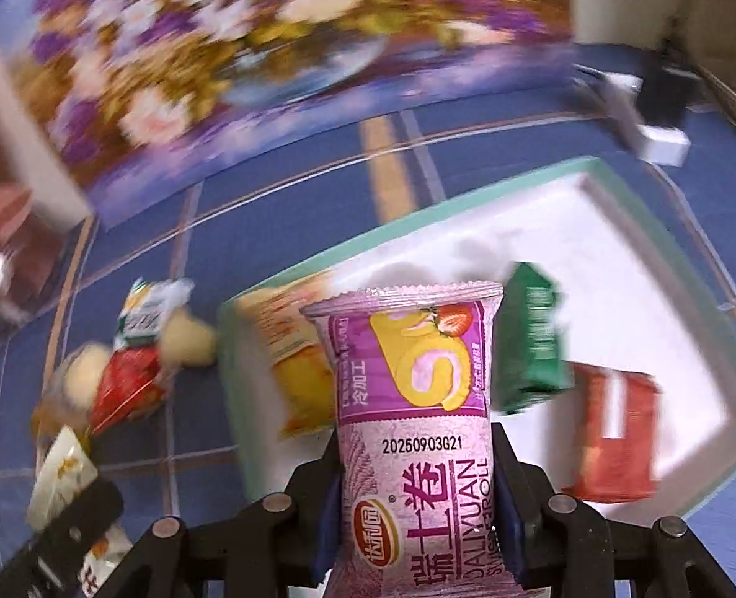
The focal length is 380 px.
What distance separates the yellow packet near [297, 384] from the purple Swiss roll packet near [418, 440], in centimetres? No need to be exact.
13

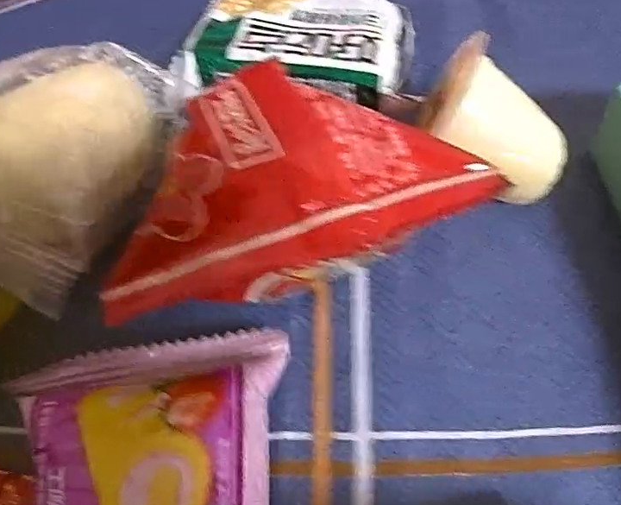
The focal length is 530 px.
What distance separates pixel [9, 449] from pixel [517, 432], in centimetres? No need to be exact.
13

